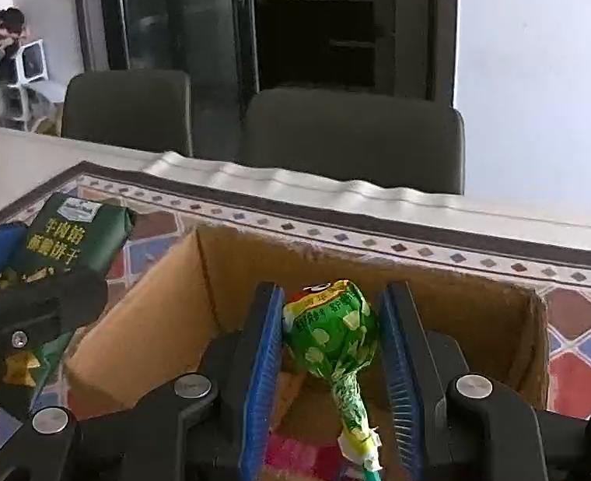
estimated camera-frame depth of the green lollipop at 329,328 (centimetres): 11.3
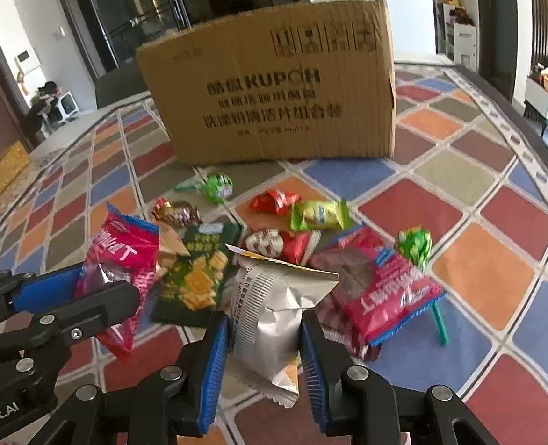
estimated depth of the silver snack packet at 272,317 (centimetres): 10.5
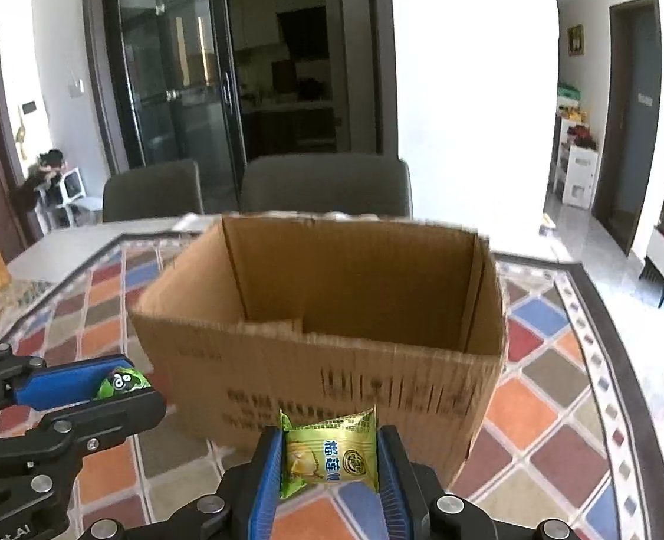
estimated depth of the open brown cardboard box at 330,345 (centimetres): 17.1
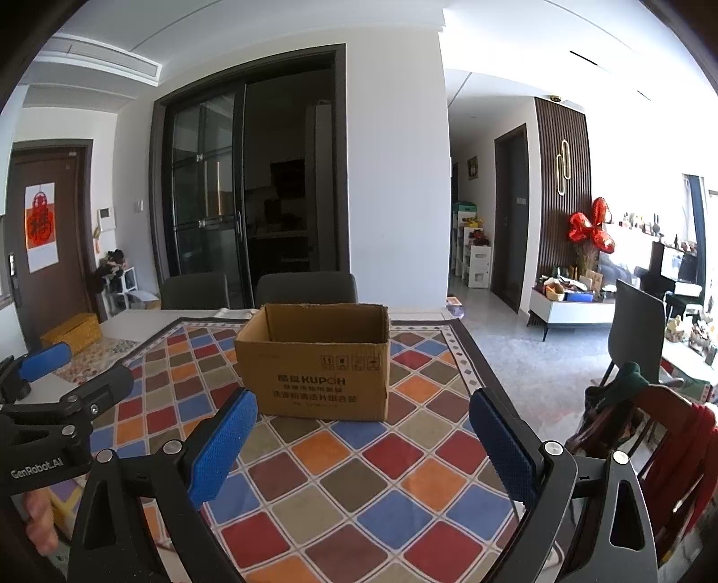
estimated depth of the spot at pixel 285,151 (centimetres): 170.8
